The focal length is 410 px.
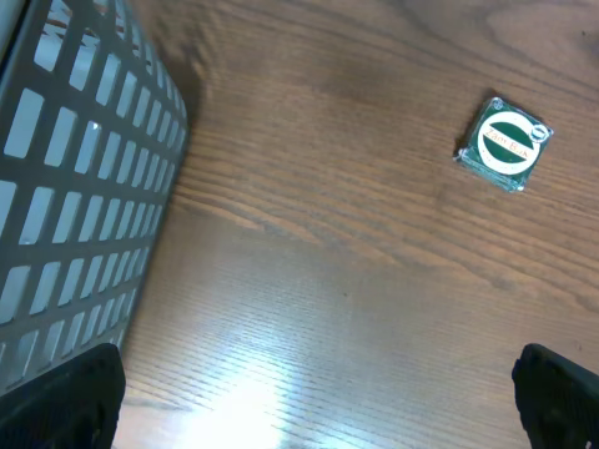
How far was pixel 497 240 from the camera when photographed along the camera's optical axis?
1.218ft

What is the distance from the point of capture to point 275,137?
38.8 cm

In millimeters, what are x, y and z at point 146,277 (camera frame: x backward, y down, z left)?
(-390, 50, 145)

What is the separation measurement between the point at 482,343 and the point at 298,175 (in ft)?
0.763

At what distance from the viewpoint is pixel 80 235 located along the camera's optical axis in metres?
0.230

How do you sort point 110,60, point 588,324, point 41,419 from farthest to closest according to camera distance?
point 588,324 > point 110,60 > point 41,419

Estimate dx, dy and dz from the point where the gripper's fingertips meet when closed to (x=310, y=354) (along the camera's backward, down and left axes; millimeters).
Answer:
(-282, 88, -7)

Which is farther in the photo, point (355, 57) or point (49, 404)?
point (355, 57)

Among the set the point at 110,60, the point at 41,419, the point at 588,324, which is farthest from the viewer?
the point at 588,324

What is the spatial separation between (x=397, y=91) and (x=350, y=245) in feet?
0.503

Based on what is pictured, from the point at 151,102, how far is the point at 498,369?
36.9 cm

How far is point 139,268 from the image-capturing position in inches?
13.68

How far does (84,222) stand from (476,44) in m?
0.369

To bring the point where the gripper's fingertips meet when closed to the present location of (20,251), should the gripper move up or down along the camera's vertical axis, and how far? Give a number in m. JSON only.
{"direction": "up", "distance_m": 0.022}

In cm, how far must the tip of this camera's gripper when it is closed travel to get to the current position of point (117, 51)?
19.8

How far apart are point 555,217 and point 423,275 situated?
136 millimetres

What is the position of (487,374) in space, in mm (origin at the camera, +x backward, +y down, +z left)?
(-367, 140, -174)

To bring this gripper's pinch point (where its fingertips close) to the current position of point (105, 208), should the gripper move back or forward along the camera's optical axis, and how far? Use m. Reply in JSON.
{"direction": "forward", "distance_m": 0.158}

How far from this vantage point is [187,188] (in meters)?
0.391

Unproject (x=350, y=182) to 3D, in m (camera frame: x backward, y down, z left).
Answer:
(-0.382, -0.039, -0.048)

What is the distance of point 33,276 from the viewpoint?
194 millimetres

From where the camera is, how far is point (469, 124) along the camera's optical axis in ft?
1.238

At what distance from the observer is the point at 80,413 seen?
3.35 inches

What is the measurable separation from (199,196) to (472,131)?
25.8 cm

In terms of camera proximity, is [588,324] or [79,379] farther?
[588,324]

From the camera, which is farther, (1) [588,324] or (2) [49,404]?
(1) [588,324]

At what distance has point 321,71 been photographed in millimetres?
389
